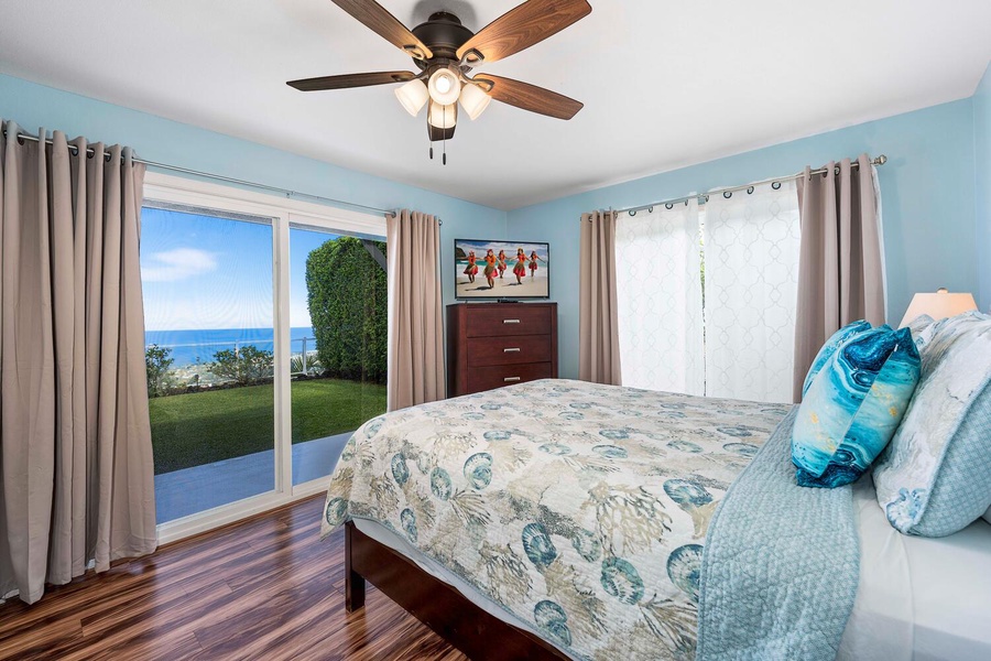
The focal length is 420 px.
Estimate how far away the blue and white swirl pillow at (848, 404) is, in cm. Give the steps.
Endpoints: (885, 324), (817, 487)
Real size ≈ 39.9 cm
Size in the image = √((885 − 817)² + (487 − 324)²) = 177 px
Distance = focal length × real size / size in the image = 420 × 39.9 / 177 = 94.7 cm
